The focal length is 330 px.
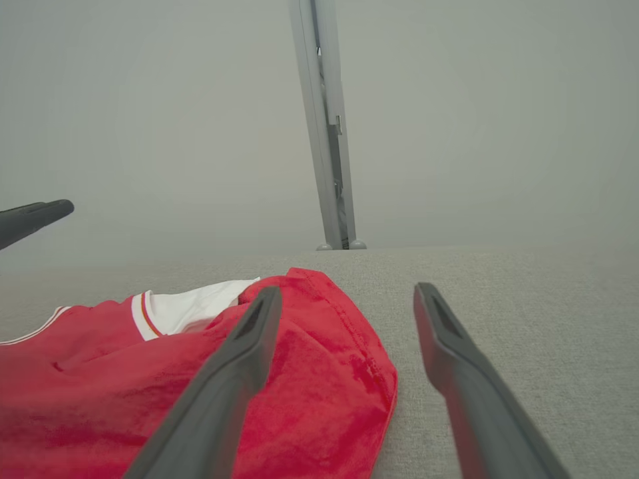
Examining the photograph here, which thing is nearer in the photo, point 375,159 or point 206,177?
point 375,159

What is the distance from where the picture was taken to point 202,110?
2.133ft

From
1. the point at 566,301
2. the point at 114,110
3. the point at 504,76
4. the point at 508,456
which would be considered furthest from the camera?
the point at 114,110

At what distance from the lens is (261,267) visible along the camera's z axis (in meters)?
0.403

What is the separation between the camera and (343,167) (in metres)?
0.658

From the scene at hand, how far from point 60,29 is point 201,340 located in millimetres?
729

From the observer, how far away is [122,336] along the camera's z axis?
0.281 meters

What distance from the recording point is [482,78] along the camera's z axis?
0.549 meters

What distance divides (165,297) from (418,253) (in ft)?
0.925

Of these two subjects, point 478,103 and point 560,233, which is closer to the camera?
point 478,103

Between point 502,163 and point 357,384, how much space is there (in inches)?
22.03

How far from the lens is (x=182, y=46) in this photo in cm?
61.0

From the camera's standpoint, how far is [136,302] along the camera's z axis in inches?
12.65

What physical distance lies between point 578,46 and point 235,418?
700 millimetres

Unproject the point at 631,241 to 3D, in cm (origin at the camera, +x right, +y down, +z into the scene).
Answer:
(62.4, 0.1, 60.5)

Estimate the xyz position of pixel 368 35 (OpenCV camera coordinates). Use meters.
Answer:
(0.081, -0.334, 0.559)

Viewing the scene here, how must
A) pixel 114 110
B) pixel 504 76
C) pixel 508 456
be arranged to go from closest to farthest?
pixel 508 456, pixel 504 76, pixel 114 110

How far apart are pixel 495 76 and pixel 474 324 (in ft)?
1.574

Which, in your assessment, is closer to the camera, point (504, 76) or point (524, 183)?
point (504, 76)

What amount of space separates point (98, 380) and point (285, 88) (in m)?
0.550

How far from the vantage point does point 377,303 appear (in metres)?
0.293

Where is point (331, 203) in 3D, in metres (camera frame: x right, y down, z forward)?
(0.024, -0.073, 0.692)

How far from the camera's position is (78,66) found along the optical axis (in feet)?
2.144
